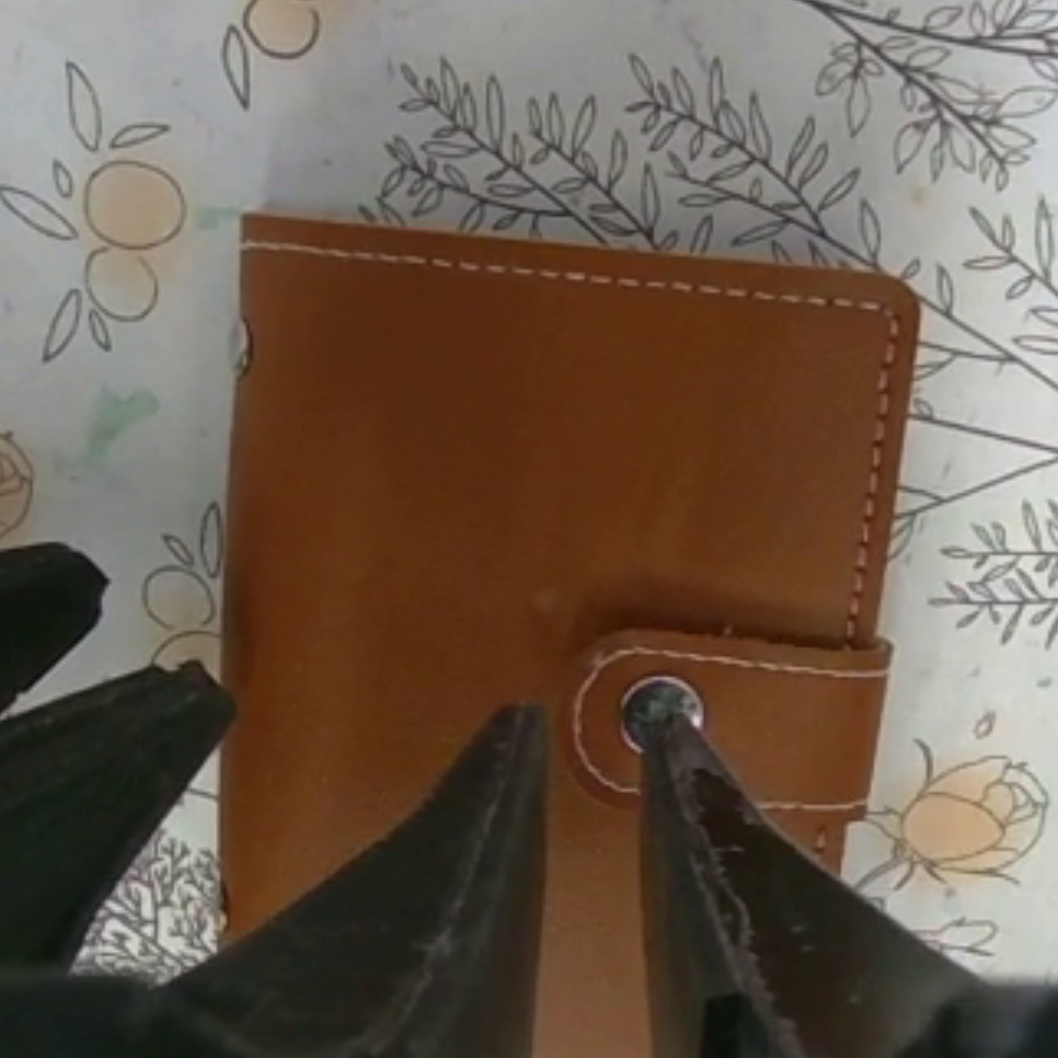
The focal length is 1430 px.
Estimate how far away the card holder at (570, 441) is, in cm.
17.6
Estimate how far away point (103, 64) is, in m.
0.173
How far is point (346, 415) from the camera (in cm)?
16.6
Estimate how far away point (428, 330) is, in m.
0.162
